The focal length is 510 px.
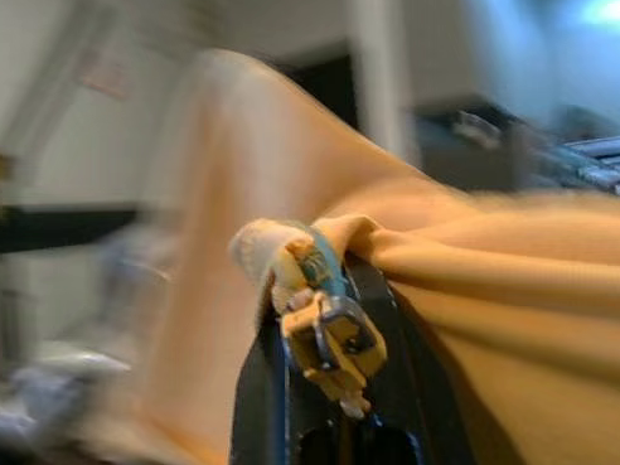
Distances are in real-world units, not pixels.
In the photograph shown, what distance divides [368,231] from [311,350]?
0.04m

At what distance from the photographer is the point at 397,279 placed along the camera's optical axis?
0.325 feet

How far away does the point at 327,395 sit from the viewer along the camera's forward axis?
0.07 meters

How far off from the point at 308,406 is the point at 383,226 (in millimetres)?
61

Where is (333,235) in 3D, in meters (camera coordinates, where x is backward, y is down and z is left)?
(-0.096, 0.000, -0.004)

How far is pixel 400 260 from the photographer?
0.322 ft

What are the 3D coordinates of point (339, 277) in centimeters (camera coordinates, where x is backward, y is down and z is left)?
(-7.7, 0.7, -0.4)

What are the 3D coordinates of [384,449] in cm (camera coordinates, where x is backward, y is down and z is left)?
(-6.7, 2.7, -0.9)

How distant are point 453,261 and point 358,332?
0.03 m

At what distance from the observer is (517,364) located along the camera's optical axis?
85mm

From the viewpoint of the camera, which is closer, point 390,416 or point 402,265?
point 390,416

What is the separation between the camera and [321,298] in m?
0.07

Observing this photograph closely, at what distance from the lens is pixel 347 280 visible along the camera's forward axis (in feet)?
0.29

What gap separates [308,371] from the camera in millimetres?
70

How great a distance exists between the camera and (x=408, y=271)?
0.10 meters

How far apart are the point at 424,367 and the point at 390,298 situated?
12 mm

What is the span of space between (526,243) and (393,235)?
0.03 metres

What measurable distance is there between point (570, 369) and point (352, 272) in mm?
36

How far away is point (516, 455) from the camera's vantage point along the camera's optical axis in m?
0.08
